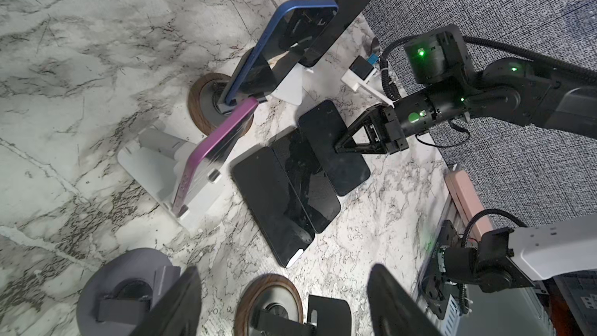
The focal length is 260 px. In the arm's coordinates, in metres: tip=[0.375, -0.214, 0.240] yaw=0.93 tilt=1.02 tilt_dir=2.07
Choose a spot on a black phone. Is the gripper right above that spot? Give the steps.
Black phone: pixel (292, 149)
Spot straight below the gripper: (153, 266)
Offset right in the picture: about 0.171 m
Offset up in the picture: about 0.147 m
Picture right, in the arm's axes = (cos(yaw), sin(yaw)) = (cos(0.93), sin(0.93)) = (0.598, 0.802)
Picture up, in the arm's axes = (-sin(yaw), cos(yaw)) = (-0.802, 0.598)
Move = offset right * picture right + offset up * picture up = 0.171 * (0.598, 0.802) + 0.147 * (-0.802, 0.598) = (-0.016, 0.225) m
Goal = tip + move = (0.375, -0.214) + (-0.016, 0.225) = (0.359, 0.011) m
Distance to move = sqrt((-0.016)^2 + 0.225^2) = 0.226 m
Lined up (within 0.02 m)? 0.226 >= 0.02, so no
